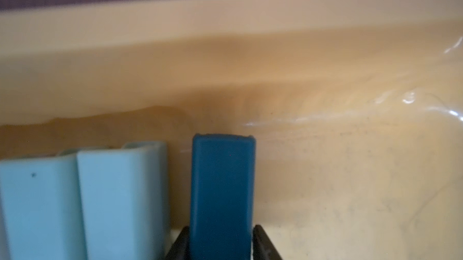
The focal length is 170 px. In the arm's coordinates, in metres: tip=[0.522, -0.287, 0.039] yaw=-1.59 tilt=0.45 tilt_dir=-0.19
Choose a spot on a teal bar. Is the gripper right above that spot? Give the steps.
Teal bar: pixel (222, 183)
Going straight down, the gripper lands at: (225, 227)
Error right in the picture ~ -0.003 m
Error up in the picture ~ 0.029 m
Picture right, in the arm's axes = (cos(yaw), sin(yaw)) = (cos(-1.59), sin(-1.59)) = (-0.019, -1.000)
Picture up, in the arm's axes = (-sin(yaw), cos(yaw)) = (1.000, -0.019)
Move = error right * picture right + error up * picture up = -0.003 * (-0.019, -1.000) + 0.029 * (1.000, -0.019) = (0.029, 0.002) m
Goal = tip + move = (0.522, -0.287) + (0.029, 0.002) = (0.551, -0.285) m
Distance to move = sqrt(0.029**2 + 0.002**2) = 0.029 m
Lined up (within 0.02 m)? 0.029 >= 0.02, so no
